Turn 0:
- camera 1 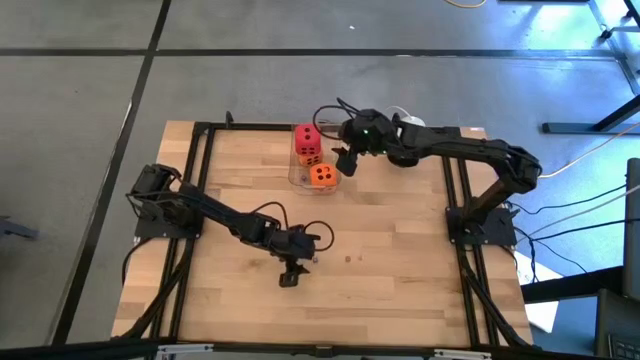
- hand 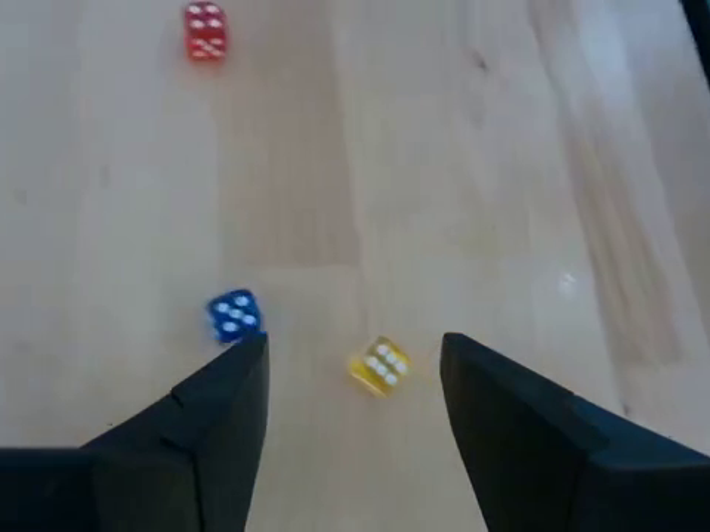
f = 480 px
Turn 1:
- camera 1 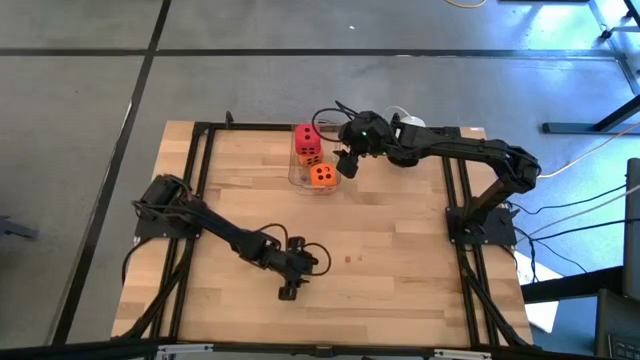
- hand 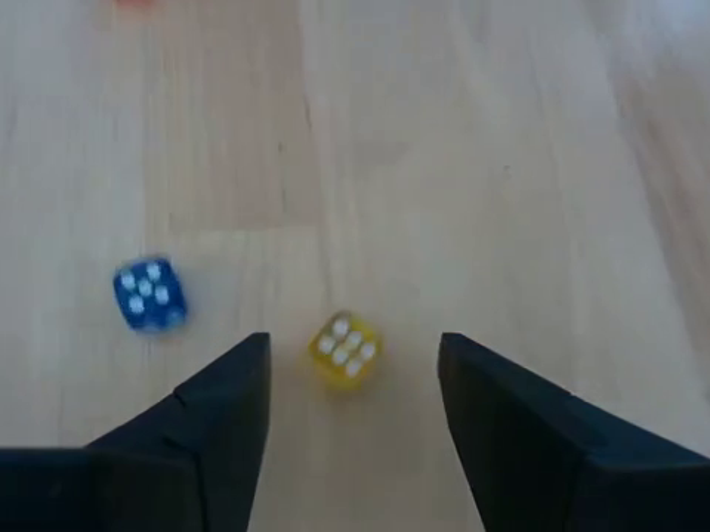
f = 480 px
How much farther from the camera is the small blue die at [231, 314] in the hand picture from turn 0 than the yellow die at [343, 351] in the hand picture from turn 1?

0.031 m

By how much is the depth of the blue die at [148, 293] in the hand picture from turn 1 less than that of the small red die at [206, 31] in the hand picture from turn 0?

0.070 m

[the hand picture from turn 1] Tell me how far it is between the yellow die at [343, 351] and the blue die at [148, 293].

Roughly 0.048 m

